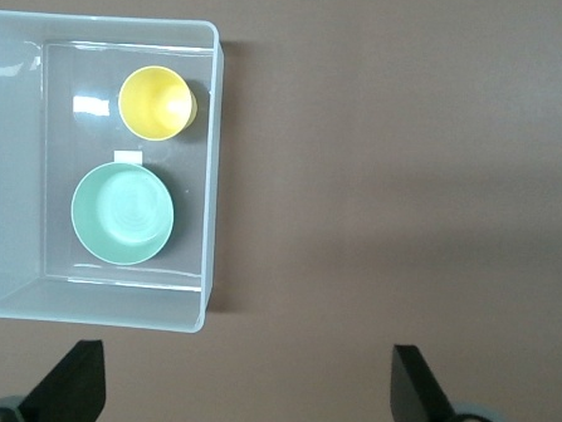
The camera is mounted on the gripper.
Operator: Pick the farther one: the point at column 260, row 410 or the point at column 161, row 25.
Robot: The point at column 260, row 410
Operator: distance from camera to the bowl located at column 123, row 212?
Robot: 60.5 cm
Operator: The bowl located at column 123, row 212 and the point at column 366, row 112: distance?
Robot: 32.2 cm
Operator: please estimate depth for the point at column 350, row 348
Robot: 62.3 cm
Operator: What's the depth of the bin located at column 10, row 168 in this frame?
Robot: 54.5 cm
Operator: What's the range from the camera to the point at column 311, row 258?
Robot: 60.7 cm
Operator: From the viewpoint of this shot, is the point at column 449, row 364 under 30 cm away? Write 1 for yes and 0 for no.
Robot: 0
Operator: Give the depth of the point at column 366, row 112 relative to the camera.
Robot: 57.8 cm
